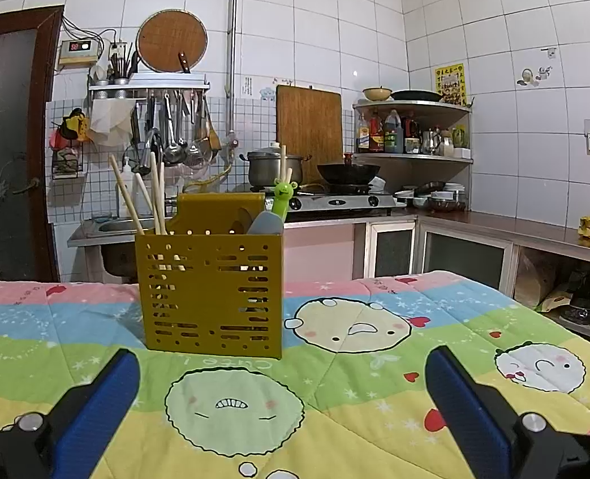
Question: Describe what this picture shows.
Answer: A gripper's two fingers frame a yellow slotted utensil holder on a colorful cartoon-print cloth, with a tiled kitchen with a stove, shelves and hanging utensils behind it.

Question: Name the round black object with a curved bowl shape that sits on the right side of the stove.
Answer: It is a wok.

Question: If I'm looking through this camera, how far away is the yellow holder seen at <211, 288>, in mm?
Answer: The yellow holder seen at <211, 288> sits 340 millimeters from the camera.

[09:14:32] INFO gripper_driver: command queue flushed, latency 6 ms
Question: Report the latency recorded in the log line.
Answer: 6 ms

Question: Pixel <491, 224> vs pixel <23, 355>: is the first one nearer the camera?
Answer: no

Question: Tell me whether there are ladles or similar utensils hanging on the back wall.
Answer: Yes, several utensils hang from a rack on the back wall.

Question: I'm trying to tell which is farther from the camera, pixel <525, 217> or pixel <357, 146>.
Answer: Between pixel <525, 217> and pixel <357, 146>, the one lying at greater depth is pixel <357, 146>.

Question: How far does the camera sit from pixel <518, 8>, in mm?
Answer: Pixel <518, 8> lies at roughly 1390 millimeters from the camera.

